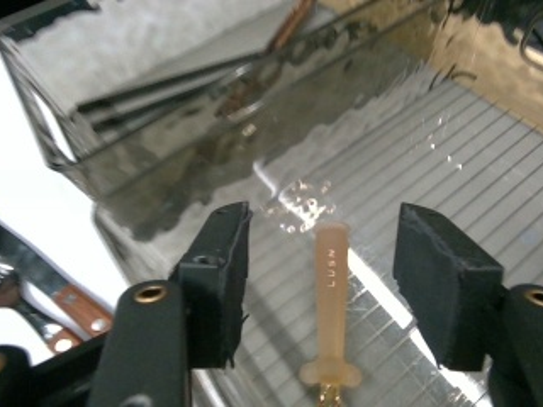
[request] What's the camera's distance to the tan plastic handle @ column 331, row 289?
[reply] 0.193m
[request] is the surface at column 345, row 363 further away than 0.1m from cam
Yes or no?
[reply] Yes
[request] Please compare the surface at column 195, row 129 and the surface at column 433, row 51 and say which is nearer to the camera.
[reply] The surface at column 195, row 129
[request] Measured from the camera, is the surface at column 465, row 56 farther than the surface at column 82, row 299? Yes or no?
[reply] Yes
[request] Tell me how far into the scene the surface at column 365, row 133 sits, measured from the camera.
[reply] 0.249m
